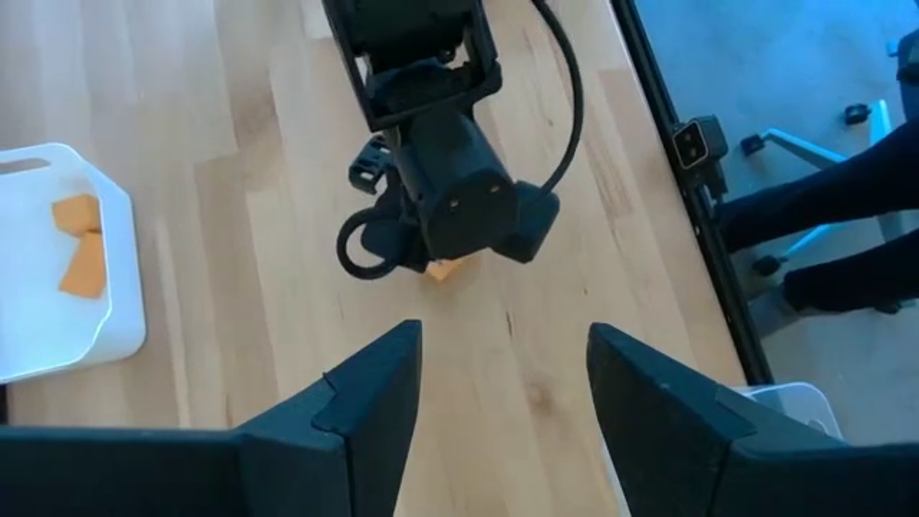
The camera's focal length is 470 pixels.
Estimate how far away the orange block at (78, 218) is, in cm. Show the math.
Real size ≈ 3.6 cm
Endpoints: (72, 196), (82, 232)
Apparent size = √((82 - 72)² + (232 - 196)²) = 37 px
Distance from the camera = focal length · real size / apparent size = 470 · 3.6 / 37 = 45.7 cm
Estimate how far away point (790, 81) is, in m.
1.457
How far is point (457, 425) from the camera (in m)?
0.461
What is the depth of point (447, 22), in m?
0.254
